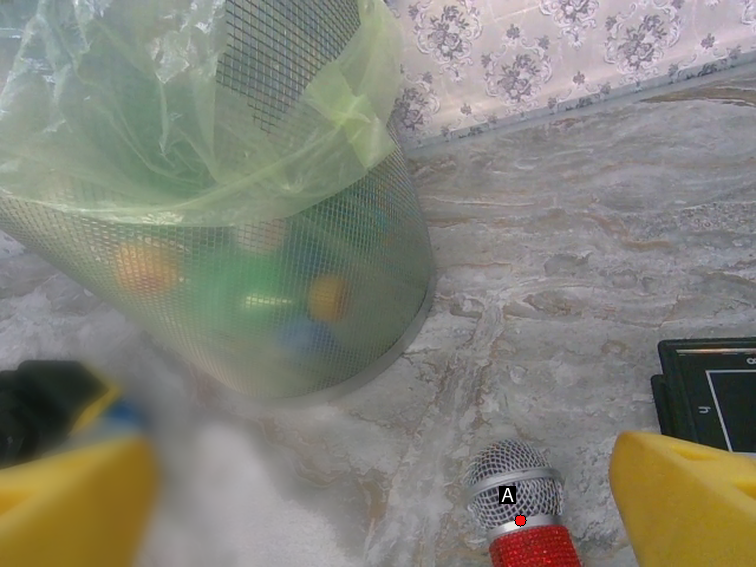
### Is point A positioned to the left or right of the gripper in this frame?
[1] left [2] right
[2]

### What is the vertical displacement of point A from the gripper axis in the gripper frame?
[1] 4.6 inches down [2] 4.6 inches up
[1]

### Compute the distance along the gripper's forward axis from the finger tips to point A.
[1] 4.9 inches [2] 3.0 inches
[2]

